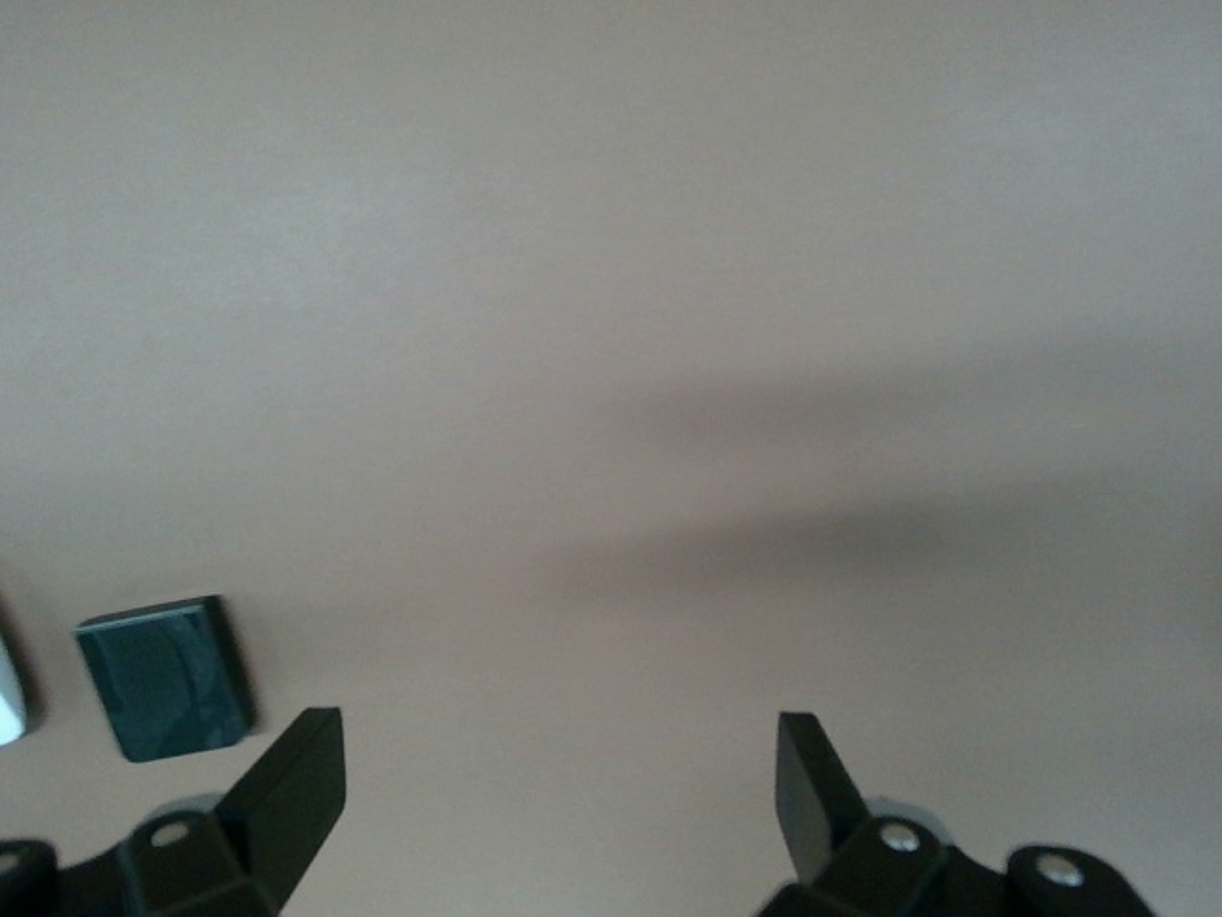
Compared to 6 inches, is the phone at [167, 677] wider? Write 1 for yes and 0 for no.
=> 0
